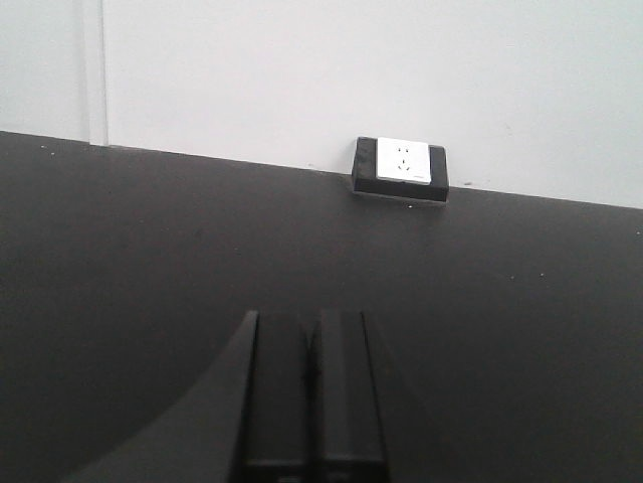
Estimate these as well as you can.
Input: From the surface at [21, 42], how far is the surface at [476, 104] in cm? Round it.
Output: 73 cm
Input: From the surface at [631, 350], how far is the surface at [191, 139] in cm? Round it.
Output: 67 cm
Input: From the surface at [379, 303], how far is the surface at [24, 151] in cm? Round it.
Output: 60 cm
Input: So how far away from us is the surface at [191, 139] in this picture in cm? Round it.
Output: 84 cm
